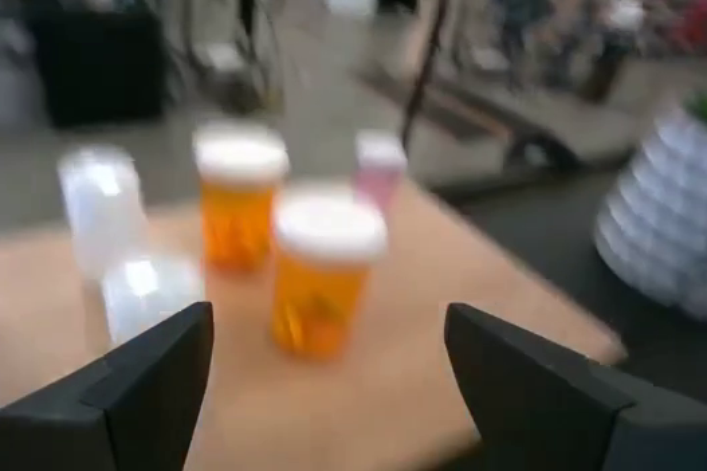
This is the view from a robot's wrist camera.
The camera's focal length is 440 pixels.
Q: How far forward is the white bottle at (x=98, y=179), measured from the fingertips along where the gripper points? Tell me briefly.
A: Roughly 0.092 metres.
Q: How far forward is the pink bottle at (x=383, y=160), measured from the fingertips along where the gripper points? Tell me briefly.
A: Roughly 0.146 metres.
Q: In order to align with the white bottle at (x=98, y=179), should the arm translate left or right? Tell me briefly.
A: Going by the photo, left.
Q: Determine if the pink bottle at (x=383, y=160) is positioned left of the end effector. Reply YES or NO.
A: NO
